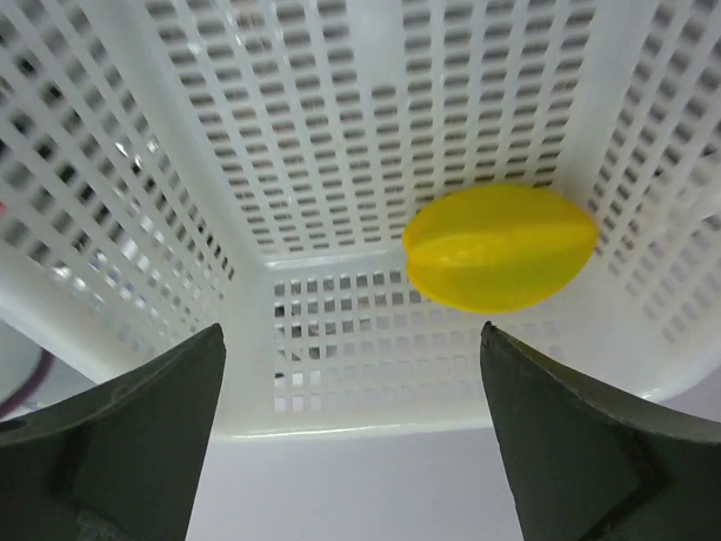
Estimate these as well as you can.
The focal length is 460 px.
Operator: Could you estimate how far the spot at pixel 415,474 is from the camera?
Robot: About 31.9 cm
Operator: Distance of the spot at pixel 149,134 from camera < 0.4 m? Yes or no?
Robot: Yes
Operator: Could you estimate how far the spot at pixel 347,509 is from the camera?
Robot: About 32.2 cm
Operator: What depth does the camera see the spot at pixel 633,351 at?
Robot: About 23.3 cm
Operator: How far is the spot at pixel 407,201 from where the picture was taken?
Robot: About 25.3 cm
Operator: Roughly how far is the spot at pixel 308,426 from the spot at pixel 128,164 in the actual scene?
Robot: About 16.1 cm
